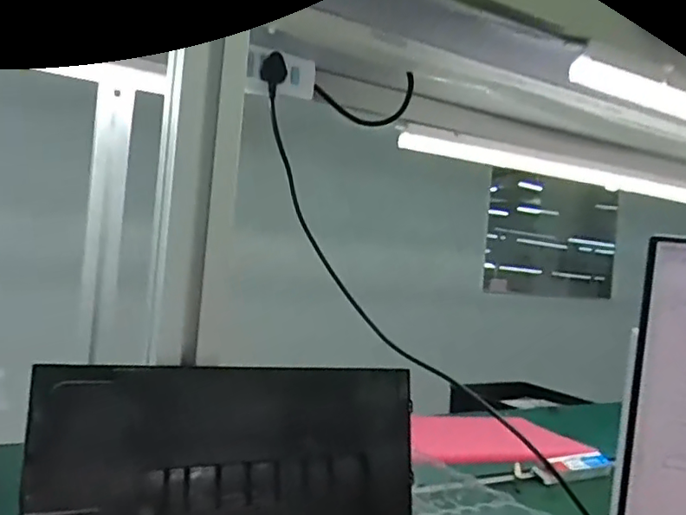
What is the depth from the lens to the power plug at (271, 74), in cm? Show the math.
Opposite edges: (273, 51), (273, 98)
True span parallel to the image plane ≈ 6.1 cm
Span in the image = 98 - 51 = 47 px
Focal length ≈ 610 px
Distance = focal length * true span / span in the image = 610 * 6.1 / 47 = 79.2 cm
